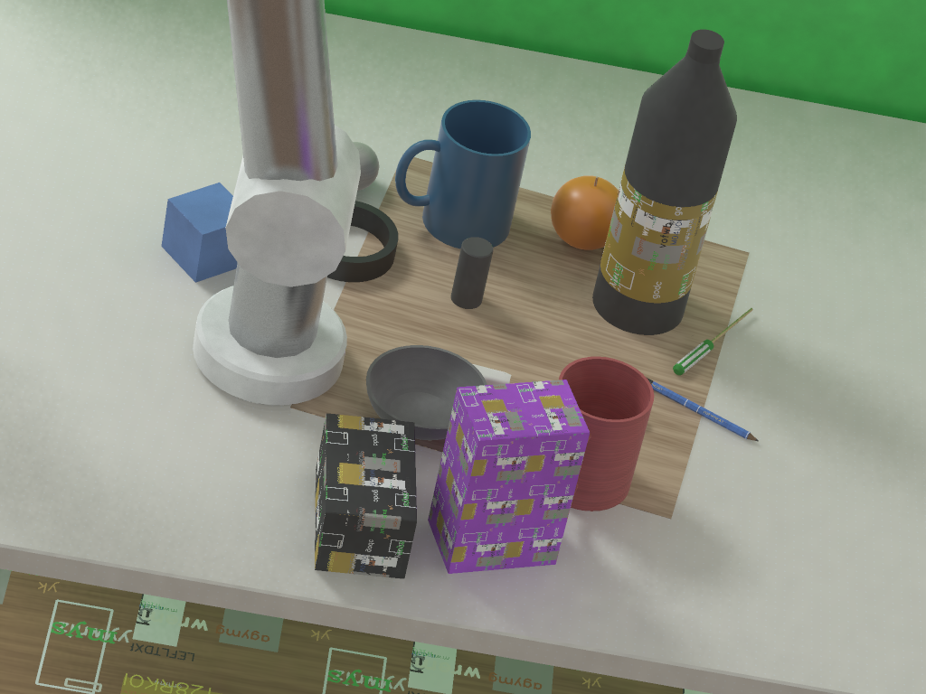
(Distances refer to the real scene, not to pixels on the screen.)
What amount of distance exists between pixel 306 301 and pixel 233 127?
38.5cm

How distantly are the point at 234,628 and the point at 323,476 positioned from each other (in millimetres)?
1032

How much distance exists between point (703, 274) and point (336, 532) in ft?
1.91

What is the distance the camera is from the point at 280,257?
9.367 ft

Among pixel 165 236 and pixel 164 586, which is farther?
pixel 165 236

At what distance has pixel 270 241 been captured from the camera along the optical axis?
284.5 centimetres

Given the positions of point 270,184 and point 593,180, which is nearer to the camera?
point 270,184

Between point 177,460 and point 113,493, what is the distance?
7.3 centimetres

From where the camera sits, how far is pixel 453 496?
9.204 ft

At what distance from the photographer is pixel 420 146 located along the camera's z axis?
10.226 ft

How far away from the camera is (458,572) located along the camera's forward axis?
2.83 meters

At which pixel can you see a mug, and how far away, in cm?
(609, 426), 285.5 cm

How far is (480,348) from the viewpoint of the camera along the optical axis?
3062 mm

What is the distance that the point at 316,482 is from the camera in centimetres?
287.6

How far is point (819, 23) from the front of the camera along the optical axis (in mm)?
3393

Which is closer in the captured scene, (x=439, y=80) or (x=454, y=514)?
(x=454, y=514)

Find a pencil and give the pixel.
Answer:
(702, 411)

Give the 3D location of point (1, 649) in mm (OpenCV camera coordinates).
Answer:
(-518, 339, 3738)

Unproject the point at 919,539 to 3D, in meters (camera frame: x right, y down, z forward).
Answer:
(0.406, 0.172, 2.965)
